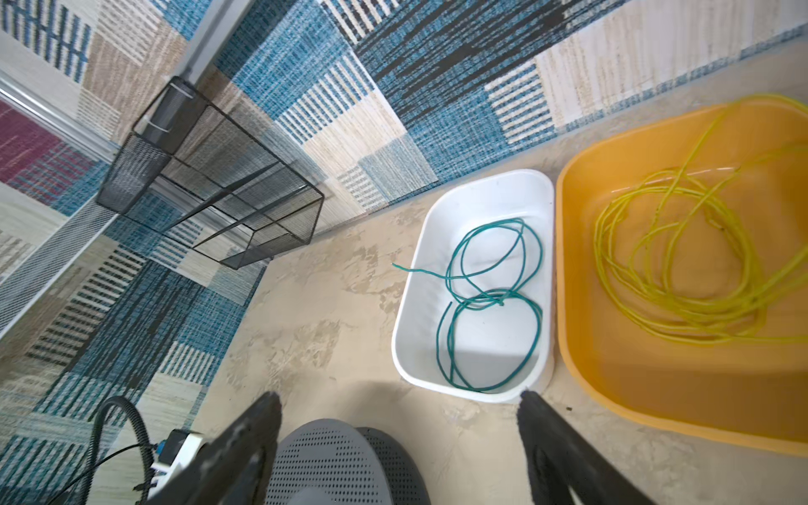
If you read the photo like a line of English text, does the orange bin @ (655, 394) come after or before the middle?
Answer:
After
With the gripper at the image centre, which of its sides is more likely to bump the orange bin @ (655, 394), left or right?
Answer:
Right
